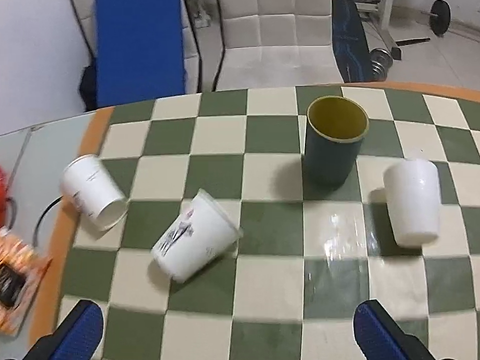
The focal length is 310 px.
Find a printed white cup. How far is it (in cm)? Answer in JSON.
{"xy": [195, 241], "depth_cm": 32.1}
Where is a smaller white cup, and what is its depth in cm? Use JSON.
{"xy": [92, 193], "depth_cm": 36.8}
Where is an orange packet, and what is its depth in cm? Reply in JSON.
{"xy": [7, 281], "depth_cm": 33.5}
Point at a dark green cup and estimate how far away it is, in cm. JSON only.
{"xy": [335, 141], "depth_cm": 29.8}
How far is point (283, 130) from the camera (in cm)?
43.7
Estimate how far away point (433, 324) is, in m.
0.29
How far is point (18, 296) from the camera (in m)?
0.34
